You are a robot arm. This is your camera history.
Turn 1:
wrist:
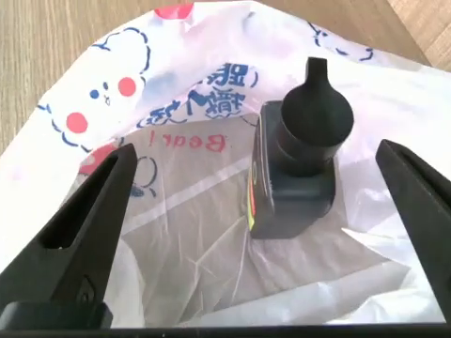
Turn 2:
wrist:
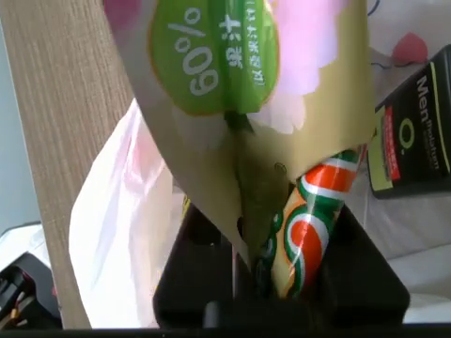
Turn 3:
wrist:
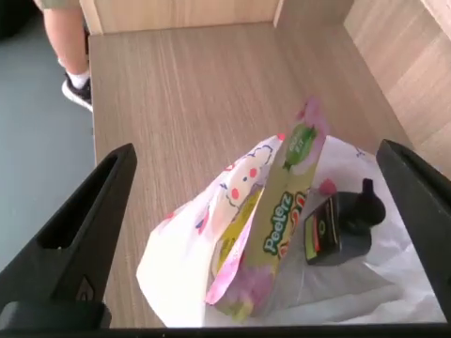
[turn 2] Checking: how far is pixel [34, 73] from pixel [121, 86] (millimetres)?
Somewhere around 85 millimetres.
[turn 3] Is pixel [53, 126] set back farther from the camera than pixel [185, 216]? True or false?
True
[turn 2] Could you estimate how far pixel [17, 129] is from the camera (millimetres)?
1056 millimetres, roughly.
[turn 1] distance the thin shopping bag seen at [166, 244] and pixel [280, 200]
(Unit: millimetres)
Best guess: 124 millimetres.
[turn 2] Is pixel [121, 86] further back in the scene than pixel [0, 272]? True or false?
False
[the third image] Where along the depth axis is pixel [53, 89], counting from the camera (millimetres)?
1196 millimetres from the camera.
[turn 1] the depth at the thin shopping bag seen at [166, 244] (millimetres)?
Depth: 236 millimetres.
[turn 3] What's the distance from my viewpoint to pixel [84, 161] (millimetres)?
Approximately 1074 millimetres.
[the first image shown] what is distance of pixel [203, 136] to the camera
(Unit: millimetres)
About 267 millimetres.
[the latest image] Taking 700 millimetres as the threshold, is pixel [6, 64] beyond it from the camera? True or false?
True
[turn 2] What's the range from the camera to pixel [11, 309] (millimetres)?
Estimated at 823 millimetres.
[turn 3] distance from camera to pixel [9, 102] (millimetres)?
I'd estimate 1168 millimetres.
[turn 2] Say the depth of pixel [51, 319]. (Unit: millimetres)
About 799 millimetres from the camera.
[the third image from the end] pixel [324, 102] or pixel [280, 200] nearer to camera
The nearer one is pixel [324, 102].
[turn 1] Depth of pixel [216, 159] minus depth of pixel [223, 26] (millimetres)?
About 79 millimetres.
